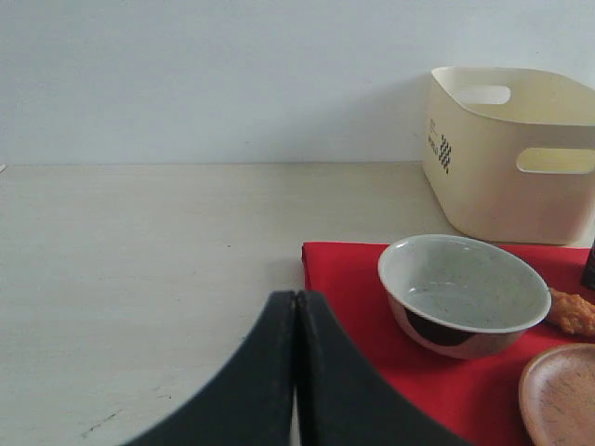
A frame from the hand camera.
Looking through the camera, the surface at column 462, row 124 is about 47.7 cm away.
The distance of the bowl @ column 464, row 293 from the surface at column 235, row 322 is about 19.6 cm.
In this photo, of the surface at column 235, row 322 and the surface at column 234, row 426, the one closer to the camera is the surface at column 234, row 426.
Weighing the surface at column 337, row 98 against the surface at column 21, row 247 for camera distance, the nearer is the surface at column 21, row 247.
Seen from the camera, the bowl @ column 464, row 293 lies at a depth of 39.2 cm.
